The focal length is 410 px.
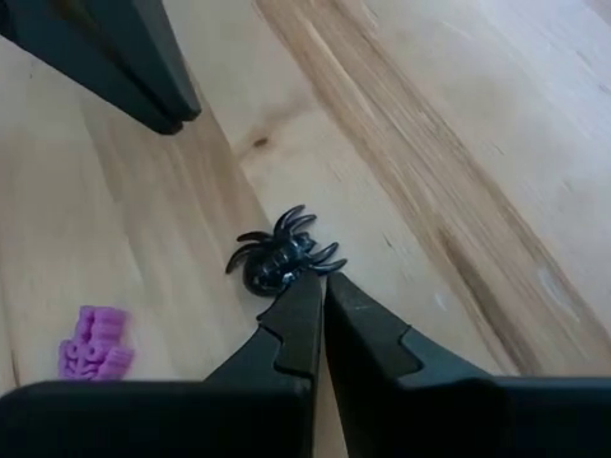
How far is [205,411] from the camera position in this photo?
1.32 inches

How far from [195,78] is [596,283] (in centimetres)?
13.2

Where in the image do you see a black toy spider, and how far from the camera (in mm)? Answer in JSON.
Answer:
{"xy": [285, 258], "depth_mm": 115}

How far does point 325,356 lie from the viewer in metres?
0.100

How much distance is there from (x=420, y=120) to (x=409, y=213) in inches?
1.12

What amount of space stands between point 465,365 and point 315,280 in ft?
0.143

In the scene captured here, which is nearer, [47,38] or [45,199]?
[47,38]

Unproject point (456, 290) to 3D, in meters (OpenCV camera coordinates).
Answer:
(0.038, 0.016, 0.107)

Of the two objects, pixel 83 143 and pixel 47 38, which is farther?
pixel 83 143

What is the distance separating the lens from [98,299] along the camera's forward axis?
0.126 meters

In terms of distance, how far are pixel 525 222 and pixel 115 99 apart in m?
0.105

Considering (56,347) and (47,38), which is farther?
(56,347)

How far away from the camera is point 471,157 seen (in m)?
0.115

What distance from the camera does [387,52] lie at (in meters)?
0.129

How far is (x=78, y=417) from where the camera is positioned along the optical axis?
33 mm

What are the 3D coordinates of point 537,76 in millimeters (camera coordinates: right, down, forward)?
(65, -43, 118)

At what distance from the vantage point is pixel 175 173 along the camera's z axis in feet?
0.435

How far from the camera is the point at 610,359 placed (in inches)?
3.79
